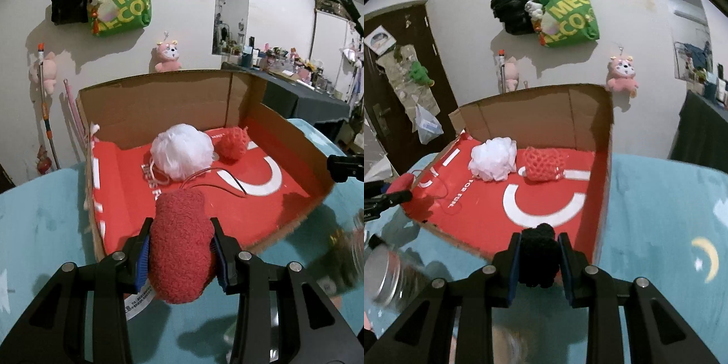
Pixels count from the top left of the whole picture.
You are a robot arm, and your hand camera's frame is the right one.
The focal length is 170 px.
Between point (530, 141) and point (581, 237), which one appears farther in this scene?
point (530, 141)

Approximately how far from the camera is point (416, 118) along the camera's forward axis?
953mm

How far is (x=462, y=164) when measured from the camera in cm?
37.4

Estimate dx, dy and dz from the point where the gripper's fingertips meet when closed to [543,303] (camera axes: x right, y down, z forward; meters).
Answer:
(0.002, 0.087, 0.029)

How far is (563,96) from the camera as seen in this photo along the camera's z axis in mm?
281

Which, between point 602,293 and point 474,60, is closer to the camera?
point 602,293

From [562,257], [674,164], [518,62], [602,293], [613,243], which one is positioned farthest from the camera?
[518,62]

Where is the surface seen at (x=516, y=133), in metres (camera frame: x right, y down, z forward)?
(-0.065, -0.110, 0.374)

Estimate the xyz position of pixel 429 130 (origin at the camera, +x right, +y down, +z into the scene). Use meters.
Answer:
(-0.846, -0.402, 1.008)

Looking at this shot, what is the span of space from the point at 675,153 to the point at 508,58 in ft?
4.304

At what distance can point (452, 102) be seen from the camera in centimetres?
130.1

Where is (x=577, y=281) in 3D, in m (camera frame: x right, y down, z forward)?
(0.016, 0.046, 0.070)

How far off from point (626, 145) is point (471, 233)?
118.2 centimetres

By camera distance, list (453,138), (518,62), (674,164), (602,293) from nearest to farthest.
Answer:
(602,293), (674,164), (518,62), (453,138)

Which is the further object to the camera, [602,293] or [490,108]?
[490,108]

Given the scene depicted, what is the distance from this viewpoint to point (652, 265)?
0.520ft

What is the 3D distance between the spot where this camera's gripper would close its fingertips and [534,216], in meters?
0.120

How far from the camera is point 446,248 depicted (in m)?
0.230

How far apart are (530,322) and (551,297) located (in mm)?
37

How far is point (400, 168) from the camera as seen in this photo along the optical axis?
3.100ft

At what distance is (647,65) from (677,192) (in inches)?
36.38

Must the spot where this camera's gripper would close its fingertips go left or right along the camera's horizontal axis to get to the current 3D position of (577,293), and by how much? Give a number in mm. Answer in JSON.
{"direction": "right", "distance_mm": 19}

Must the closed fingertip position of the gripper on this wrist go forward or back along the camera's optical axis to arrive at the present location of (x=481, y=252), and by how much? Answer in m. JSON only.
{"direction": "forward", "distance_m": 0.047}

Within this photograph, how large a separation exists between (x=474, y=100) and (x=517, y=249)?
5.048 feet

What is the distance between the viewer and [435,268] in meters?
0.202

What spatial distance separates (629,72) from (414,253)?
1.130 meters

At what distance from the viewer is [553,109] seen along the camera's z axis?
30.6cm
